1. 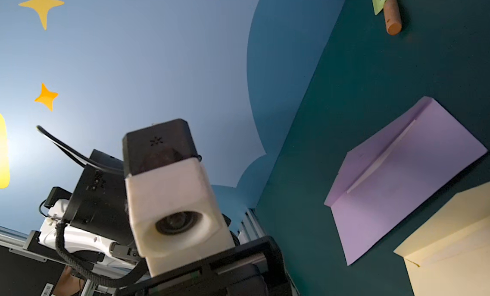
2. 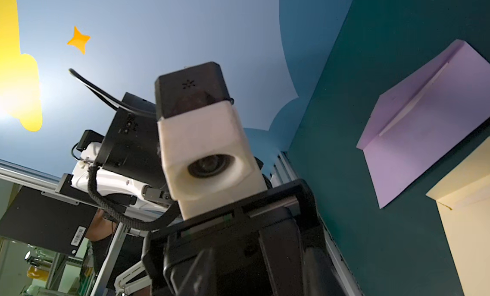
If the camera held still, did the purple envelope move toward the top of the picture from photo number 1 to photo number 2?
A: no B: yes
B
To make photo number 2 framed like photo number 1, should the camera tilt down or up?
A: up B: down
A
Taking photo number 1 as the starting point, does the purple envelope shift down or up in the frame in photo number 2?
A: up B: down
A
